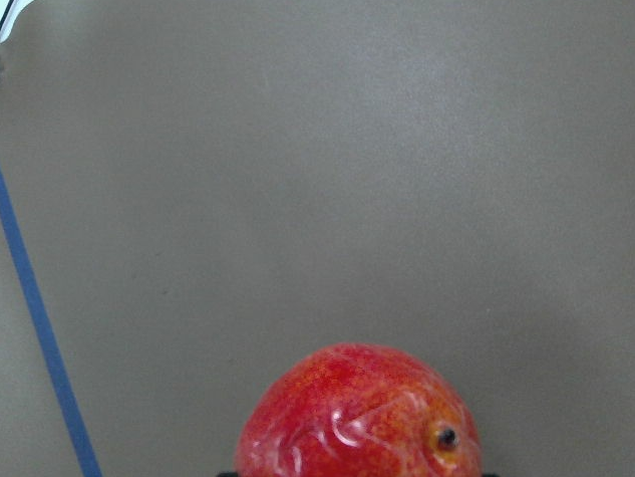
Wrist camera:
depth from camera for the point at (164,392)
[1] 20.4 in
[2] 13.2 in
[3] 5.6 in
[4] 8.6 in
[4]
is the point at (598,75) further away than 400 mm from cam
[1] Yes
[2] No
[2]
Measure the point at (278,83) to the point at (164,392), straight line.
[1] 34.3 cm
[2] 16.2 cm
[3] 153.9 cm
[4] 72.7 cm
[2]
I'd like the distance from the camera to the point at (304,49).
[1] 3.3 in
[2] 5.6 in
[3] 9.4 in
[3]
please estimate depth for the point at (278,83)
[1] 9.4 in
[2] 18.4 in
[1]
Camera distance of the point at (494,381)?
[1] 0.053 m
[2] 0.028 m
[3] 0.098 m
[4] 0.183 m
[4]
